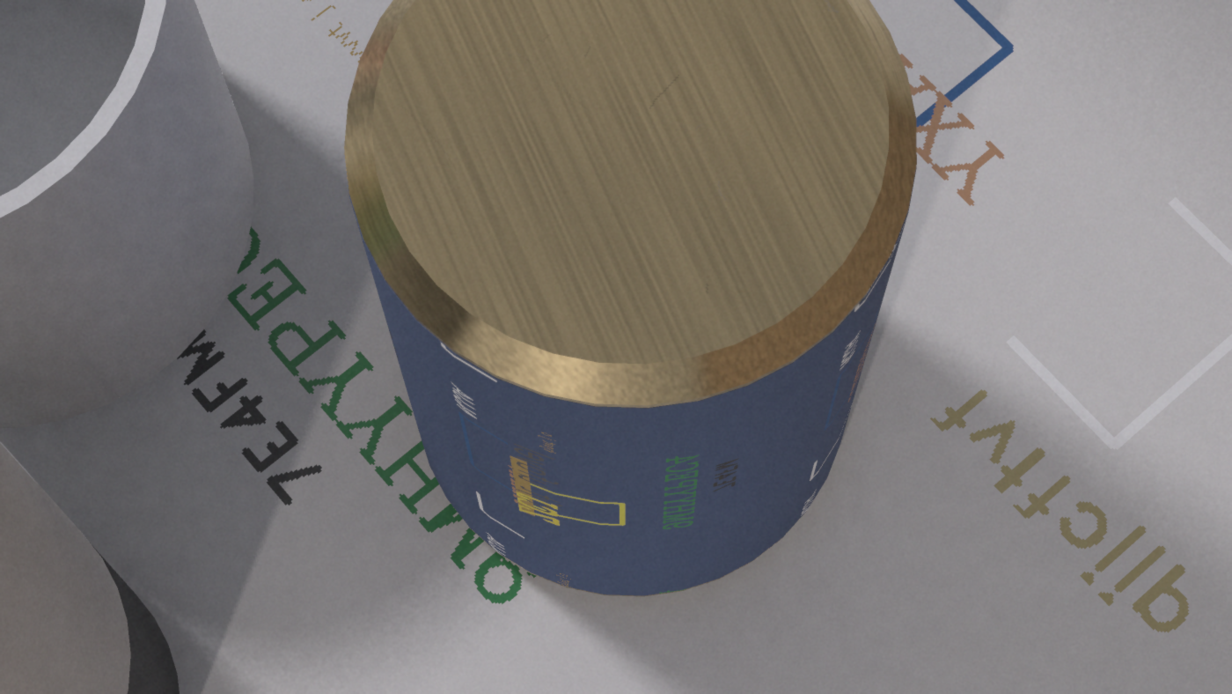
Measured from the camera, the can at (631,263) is 11.0 inches away.
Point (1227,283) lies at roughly 15.6 inches from the camera.
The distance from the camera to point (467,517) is 14.6 inches.
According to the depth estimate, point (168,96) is 13.3 inches from the camera.
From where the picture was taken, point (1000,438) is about 15.3 inches away.
